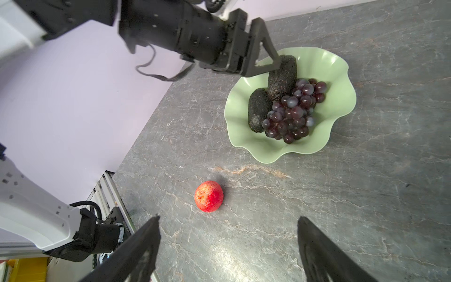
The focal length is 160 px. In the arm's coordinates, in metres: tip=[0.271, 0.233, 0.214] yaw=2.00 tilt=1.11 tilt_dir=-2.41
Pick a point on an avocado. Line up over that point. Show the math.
Avocado: at (260, 104)
Where the gripper would land: (293, 234)
Offset right in the image ≈ -0.008 m
Offset up in the image ≈ 0.214 m
Image right, in the arm's axes = (cos(yaw), sin(yaw)) = (cos(2.00), sin(2.00)) = (-0.416, 0.909)
Image up, in the arm's axes = (-sin(yaw), cos(yaw)) = (-0.909, -0.416)
Move = offset right × image right + offset up × image up = -0.008 × (-0.416, 0.909) + 0.214 × (-0.909, -0.416) = (-0.191, -0.096) m
New position = tip + move = (0.271, 0.233) + (-0.191, -0.096) = (0.080, 0.137) m
Length of the move = √((-0.191)² + (-0.096)²) = 0.214 m
Lined up before the move (within 0.02 m)? 0.214 ≥ 0.02, so no
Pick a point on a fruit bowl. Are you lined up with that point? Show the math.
Fruit bowl: at (320, 65)
Where the gripper would land: (293, 234)
Offset right in the image ≈ 0.109 m
Offset up in the image ≈ 0.244 m
Image right, in the arm's axes = (cos(yaw), sin(yaw)) = (cos(2.00), sin(2.00)) = (-0.416, 0.909)
Image up, in the arm's axes = (-sin(yaw), cos(yaw)) = (-0.909, -0.416)
Move = offset right × image right + offset up × image up = 0.109 × (-0.416, 0.909) + 0.244 × (-0.909, -0.416) = (-0.267, -0.002) m
New position = tip + move = (0.271, 0.233) + (-0.267, -0.002) = (0.004, 0.231) m
Length of the move = √((-0.267)² + (-0.002)²) = 0.267 m
Lined up (within 0.02 m)? 0.267 ≥ 0.02, so no
